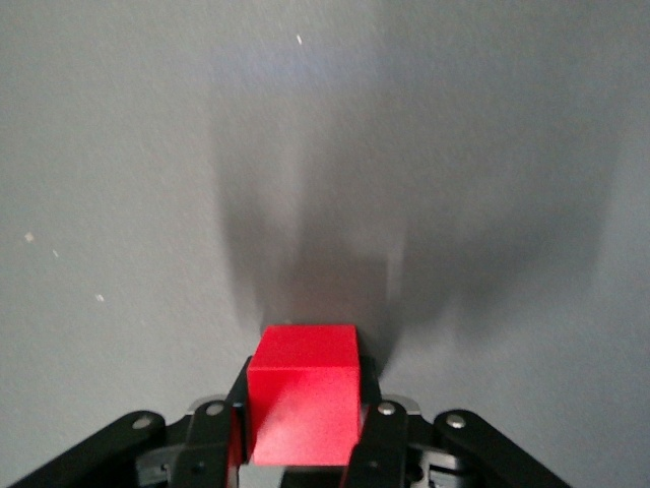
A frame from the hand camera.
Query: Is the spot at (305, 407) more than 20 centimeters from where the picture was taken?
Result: no
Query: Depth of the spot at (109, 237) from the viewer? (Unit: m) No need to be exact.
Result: It's about 0.16 meters away.
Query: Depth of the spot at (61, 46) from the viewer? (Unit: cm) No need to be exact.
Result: It's roughly 14 centimeters from the lens.
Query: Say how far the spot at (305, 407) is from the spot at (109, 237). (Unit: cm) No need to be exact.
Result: I'd say 10 centimeters.
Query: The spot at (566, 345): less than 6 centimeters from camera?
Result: no
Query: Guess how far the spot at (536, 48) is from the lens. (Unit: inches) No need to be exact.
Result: Maybe 5 inches.
